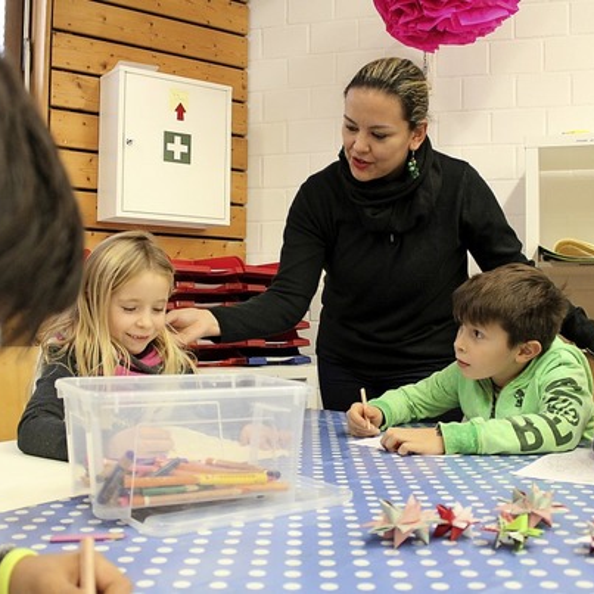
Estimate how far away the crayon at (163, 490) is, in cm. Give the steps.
Opposite edges: (134, 492), (200, 488)
True size across the line of sight ≈ 6.8 cm
Apparent size = sqrt((200 - 134)^2 + (492 - 488)^2) = 66 px
Focal length ≈ 860 px
Depth = focal length * true size / apparent size = 860 * 6.8 / 66 = 88.6 cm
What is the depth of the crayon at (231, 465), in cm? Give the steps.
Opposite edges: (204, 463), (265, 469)
True size across the line of sight ≈ 6.7 cm
Apparent size = sqrt((265 - 204)^2 + (469 - 463)^2) = 61 px
Depth = focal length * true size / apparent size = 860 * 6.7 / 61 = 94.5 cm
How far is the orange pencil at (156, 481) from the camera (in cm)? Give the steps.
Opposite edges: (124, 483), (197, 480)
True size across the line of sight ≈ 7.5 cm
Apparent size = sqrt((197 - 124)^2 + (483 - 480)^2) = 73 px
Depth = focal length * true size / apparent size = 860 * 7.5 / 73 = 88.4 cm
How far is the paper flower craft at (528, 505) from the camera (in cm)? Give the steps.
Opposite edges: (502, 502), (551, 527)
True size across the line of sight ≈ 5.5 cm
Apparent size = sqrt((551 - 502)^2 + (527 - 502)^2) = 55 px
Depth = focal length * true size / apparent size = 860 * 5.5 / 55 = 86.0 cm
